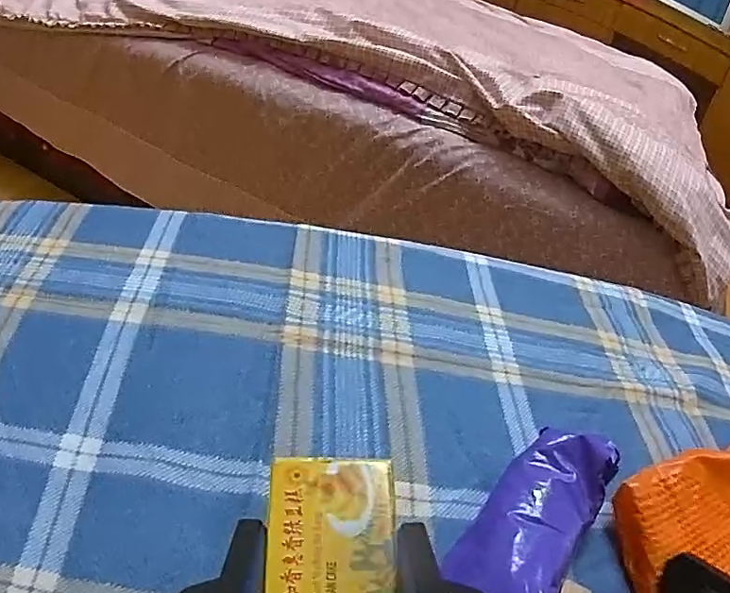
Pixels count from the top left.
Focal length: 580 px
**The yellow box at x=332, y=559 — depth?**
Roughly 10 cm.

**nearer the camera? the desk at x=16, y=427 or the point at x=109, y=232**
I'd say the desk at x=16, y=427.

**What depth would a depth sensor at the camera report for the point at x=50, y=129?**
That's 114 cm.

**Camera-to-point at x=203, y=286 range?**
23 cm or so.

**Where along the depth axis is the point at x=359, y=364, counting from the camera?**
The depth is 22 cm.

